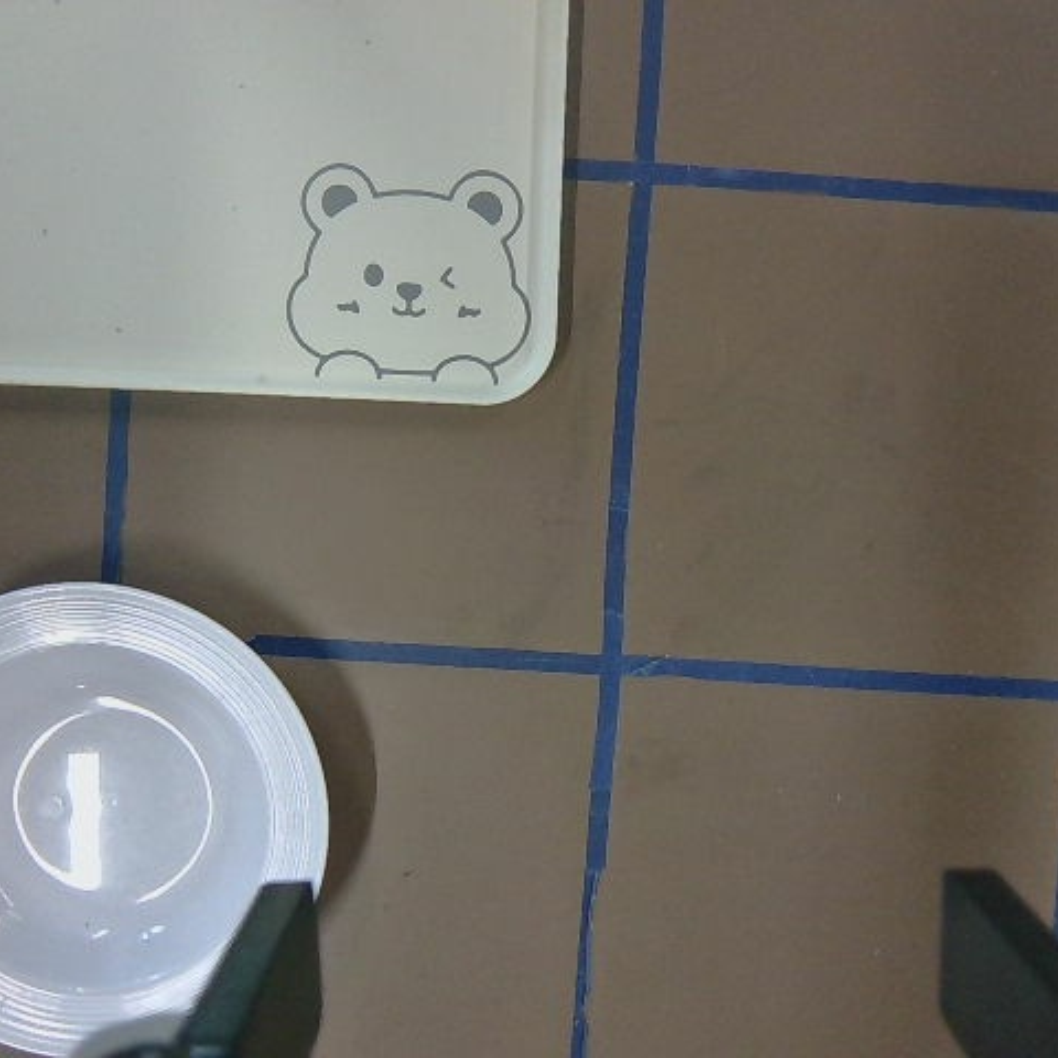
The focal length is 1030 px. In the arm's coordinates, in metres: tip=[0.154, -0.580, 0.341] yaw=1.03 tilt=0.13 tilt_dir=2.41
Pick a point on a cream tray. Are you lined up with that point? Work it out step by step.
Cream tray: pixel (166, 175)
Where the gripper would land: (557, 655)
Error right in the image ≈ -0.184 m
Error up in the image ≈ 0.235 m
Image right, in the arm's axes = (cos(yaw), sin(yaw)) = (cos(1.03), sin(1.03)) = (0.515, 0.857)
Image up, in the arm's axes = (-sin(yaw), cos(yaw)) = (-0.857, 0.515)
Move = error right × image right + error up × image up = -0.184 × (0.515, 0.857) + 0.235 × (-0.857, 0.515) = (-0.296, -0.037) m
Target = tip + move = (0.154, -0.580) + (-0.296, -0.037) = (-0.142, -0.617) m
Distance to move = √((-0.296)² + (-0.037)²) = 0.298 m
Lined up (within 0.02 m)? 0.298 ≥ 0.02, so no
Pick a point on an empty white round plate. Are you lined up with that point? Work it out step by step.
Empty white round plate: pixel (78, 849)
Where the gripper would land: (557, 655)
Error right in the image ≈ -0.237 m
Error up in the image ≈ -0.091 m
Image right, in the arm's axes = (cos(yaw), sin(yaw)) = (cos(1.03), sin(1.03)) = (0.515, 0.857)
Image up, in the arm's axes = (-sin(yaw), cos(yaw)) = (-0.857, 0.515)
Move = error right × image right + error up × image up = -0.237 × (0.515, 0.857) + (-0.091) × (-0.857, 0.515) = (-0.044, -0.250) m
Target = tip + move = (0.154, -0.580) + (-0.044, -0.250) = (0.110, -0.830) m
Distance to move = √((-0.044)² + (-0.250)²) = 0.254 m
Lined up (within 0.02 m)? 0.254 ≥ 0.02, so no
